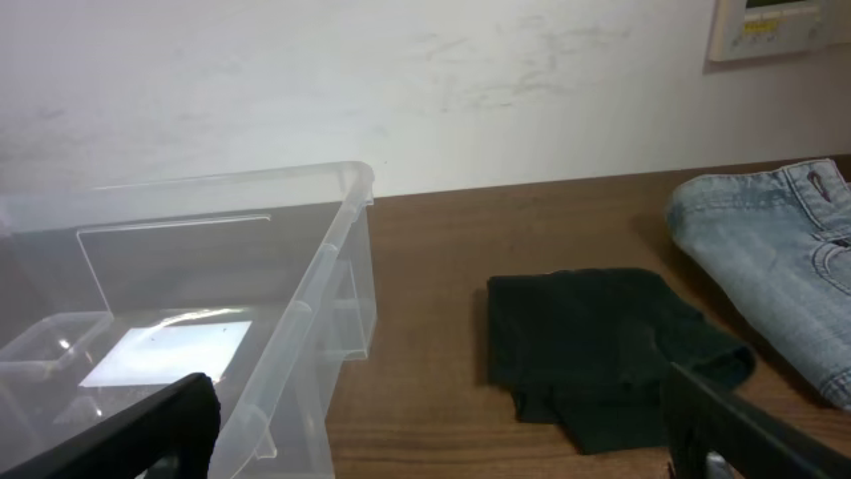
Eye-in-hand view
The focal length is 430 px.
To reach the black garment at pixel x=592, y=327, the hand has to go right.
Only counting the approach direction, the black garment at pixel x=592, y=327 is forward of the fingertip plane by 0.177 meters.
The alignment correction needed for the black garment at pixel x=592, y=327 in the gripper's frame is 0.118 meters right and 0.111 meters down.
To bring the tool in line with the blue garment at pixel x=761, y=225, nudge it right.
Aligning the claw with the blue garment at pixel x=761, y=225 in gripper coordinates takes 0.284 meters right and 0.069 meters down.
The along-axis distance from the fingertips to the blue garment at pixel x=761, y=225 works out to 0.262 meters.
